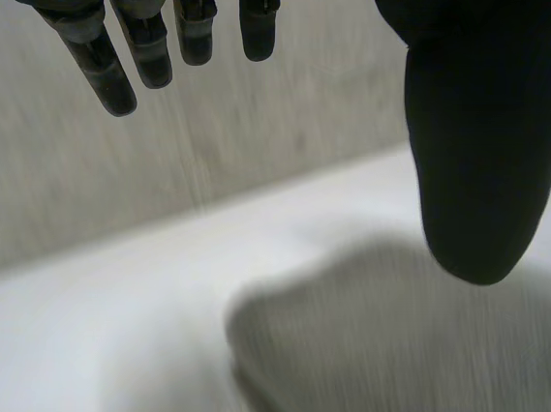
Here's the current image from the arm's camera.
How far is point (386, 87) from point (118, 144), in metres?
0.531m
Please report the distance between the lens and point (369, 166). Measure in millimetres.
665mm
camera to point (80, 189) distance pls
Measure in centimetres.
57.4cm
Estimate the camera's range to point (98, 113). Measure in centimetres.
55.9cm
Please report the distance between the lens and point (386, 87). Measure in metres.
0.779m
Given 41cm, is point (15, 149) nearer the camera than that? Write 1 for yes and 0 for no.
0
